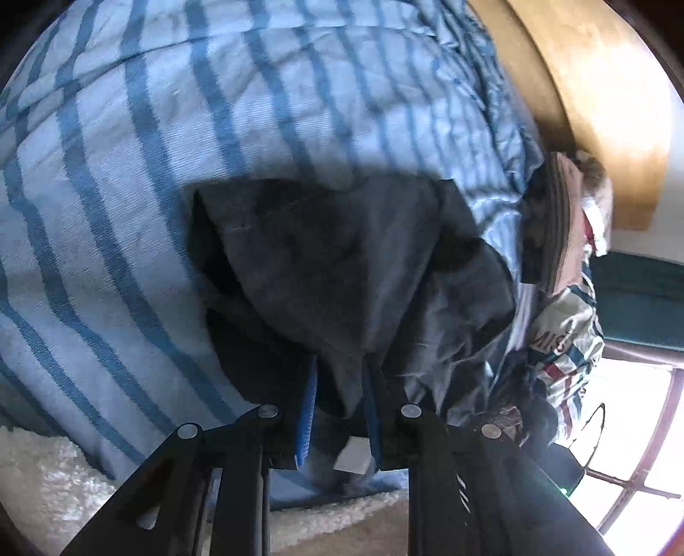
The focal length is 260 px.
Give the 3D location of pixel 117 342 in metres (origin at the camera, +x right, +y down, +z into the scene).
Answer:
(-0.117, 0.026, 0.103)

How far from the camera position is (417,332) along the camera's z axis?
176 millimetres

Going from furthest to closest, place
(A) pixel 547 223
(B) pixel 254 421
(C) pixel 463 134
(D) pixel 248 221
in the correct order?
(A) pixel 547 223, (C) pixel 463 134, (D) pixel 248 221, (B) pixel 254 421

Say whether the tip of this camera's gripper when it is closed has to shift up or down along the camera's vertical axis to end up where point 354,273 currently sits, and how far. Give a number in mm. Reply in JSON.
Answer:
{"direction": "up", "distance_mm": 46}

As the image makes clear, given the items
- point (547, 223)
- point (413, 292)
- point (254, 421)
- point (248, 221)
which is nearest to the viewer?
point (254, 421)

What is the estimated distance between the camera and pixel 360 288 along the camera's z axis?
0.144 m

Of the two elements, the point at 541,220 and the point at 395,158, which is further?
the point at 541,220

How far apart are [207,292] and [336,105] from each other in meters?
0.148

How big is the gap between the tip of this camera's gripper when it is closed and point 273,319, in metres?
0.039

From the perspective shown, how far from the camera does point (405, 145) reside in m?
0.193

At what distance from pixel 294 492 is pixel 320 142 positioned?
0.279 metres

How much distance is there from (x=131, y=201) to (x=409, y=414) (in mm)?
150

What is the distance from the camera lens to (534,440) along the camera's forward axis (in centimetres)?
37.7

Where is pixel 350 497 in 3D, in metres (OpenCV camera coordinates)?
(0.012, 0.208, 0.213)

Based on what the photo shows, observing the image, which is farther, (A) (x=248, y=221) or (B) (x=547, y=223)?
(B) (x=547, y=223)

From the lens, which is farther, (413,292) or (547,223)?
(547,223)

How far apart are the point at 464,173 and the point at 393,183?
152 millimetres

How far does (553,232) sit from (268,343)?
485 millimetres

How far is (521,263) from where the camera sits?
1.335ft

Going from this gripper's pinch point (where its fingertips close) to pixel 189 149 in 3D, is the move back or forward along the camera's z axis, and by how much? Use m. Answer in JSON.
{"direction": "back", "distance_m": 0.025}

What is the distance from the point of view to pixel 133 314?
10.7 centimetres

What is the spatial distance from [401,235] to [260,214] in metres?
0.089

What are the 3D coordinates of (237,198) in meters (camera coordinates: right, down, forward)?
(-0.051, -0.048, 0.120)

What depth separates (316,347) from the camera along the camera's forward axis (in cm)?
13.6

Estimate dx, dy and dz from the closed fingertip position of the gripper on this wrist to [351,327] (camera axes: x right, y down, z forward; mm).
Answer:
(8, -16, 13)

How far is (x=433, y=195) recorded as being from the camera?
18.9 centimetres

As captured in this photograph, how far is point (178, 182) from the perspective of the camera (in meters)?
0.108
